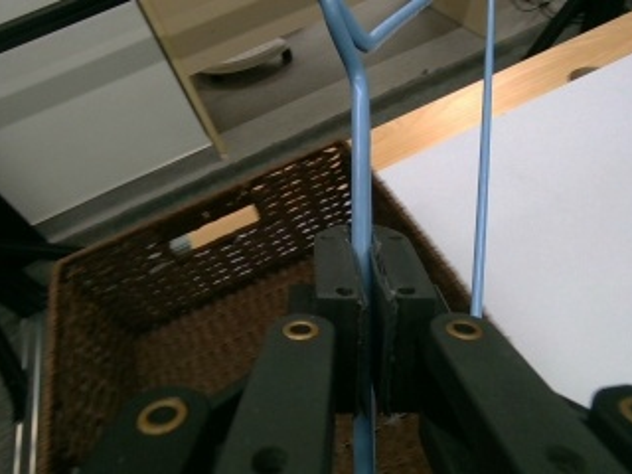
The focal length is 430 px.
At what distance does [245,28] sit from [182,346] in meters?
1.19

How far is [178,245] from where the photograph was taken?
37.2 cm

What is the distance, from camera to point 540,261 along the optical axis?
0.38 m

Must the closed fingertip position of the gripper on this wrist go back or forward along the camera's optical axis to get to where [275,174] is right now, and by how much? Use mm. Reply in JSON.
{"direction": "forward", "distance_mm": 243}

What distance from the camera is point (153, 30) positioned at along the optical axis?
1205 mm

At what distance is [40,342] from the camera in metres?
1.20

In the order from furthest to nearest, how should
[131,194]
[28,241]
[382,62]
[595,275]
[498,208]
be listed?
1. [382,62]
2. [131,194]
3. [28,241]
4. [498,208]
5. [595,275]

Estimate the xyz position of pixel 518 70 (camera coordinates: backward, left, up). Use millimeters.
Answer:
(-572, -272, 224)

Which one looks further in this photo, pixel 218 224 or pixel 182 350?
pixel 218 224

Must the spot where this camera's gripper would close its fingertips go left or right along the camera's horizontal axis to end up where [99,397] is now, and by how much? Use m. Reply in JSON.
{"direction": "left", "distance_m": 0.168}

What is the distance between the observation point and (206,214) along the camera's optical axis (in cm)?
35.4

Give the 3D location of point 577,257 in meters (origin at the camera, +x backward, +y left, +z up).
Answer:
(-0.375, -0.230, -0.018)

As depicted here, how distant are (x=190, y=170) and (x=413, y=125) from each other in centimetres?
112.0

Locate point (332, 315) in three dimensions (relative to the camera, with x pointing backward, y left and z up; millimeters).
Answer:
(-78, -3, -14)

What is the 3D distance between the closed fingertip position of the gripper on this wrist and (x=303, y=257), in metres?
0.32

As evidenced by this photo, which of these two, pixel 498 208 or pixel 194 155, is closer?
pixel 498 208

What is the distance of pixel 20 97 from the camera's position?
1.17 meters

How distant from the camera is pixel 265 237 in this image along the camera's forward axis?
15.76 inches

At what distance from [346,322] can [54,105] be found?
1416 millimetres

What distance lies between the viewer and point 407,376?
8.0 cm

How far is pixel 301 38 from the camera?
1.95 metres

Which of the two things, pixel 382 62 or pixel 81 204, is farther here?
pixel 382 62

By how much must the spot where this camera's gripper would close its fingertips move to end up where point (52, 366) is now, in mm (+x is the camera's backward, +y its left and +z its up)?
(-163, 181, -77)

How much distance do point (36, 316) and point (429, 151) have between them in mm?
1277

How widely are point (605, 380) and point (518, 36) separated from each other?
1.64m

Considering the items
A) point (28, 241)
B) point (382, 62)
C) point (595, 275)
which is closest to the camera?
point (595, 275)

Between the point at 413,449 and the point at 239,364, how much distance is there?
0.16 m
